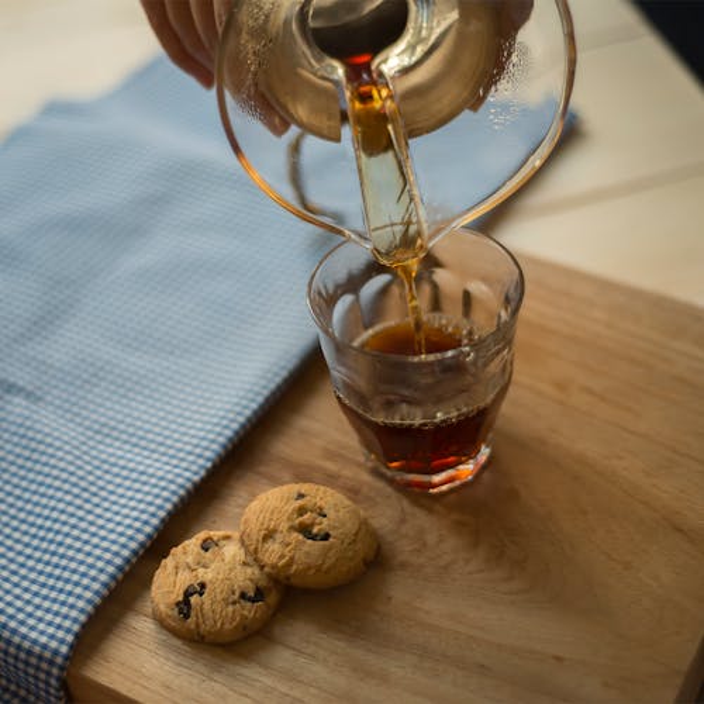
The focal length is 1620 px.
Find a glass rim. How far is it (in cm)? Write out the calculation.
Location: (430, 356)
Opposite edges: (311, 314), (523, 300)
Apparent size = √((523 − 311)² + (314 − 300)²) = 212 px
True size ≈ 7.7 cm
Depth = focal length × true size ÷ apparent size = 1620 × 7.7 ÷ 212 = 58.8 cm
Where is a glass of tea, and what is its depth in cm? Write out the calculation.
Location: (421, 354)
Opposite edges: (418, 261), (427, 492)
Apparent size = √((427 − 418)² + (492 − 261)²) = 231 px
True size ≈ 9.0 cm
Depth = focal length × true size ÷ apparent size = 1620 × 9.0 ÷ 231 = 63.1 cm
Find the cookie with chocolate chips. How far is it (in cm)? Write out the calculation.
Location: (307, 535)
Opposite edges: (242, 518), (375, 554)
Apparent size = √((375 − 242)² + (554 − 518)²) = 138 px
True size ≈ 5.0 cm
Depth = focal length × true size ÷ apparent size = 1620 × 5.0 ÷ 138 = 58.7 cm
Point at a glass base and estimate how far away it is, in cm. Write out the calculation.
Location: (435, 479)
Opposite edges: (368, 466), (483, 468)
Apparent size = √((483 − 368)² + (468 − 466)²) = 115 px
True size ≈ 4.5 cm
Depth = focal length × true size ÷ apparent size = 1620 × 4.5 ÷ 115 = 63.4 cm
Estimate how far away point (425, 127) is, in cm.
58.8
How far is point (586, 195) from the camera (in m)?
0.78
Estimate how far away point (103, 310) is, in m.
0.73
